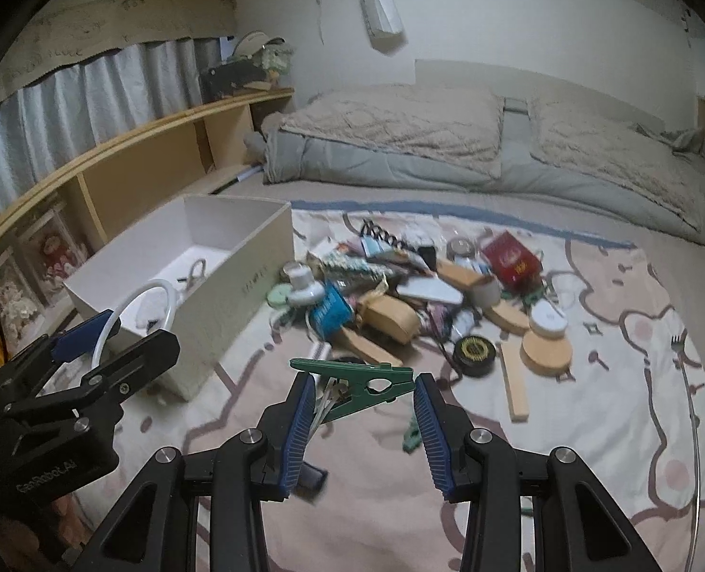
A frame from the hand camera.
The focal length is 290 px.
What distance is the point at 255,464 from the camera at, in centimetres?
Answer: 6.4 cm.
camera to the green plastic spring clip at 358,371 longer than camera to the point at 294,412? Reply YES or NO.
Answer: YES.
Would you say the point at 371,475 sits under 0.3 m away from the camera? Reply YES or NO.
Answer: YES.
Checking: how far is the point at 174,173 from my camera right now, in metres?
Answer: 0.935 m.
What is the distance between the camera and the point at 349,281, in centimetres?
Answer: 35.2 cm.
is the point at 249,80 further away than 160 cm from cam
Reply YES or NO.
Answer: NO.
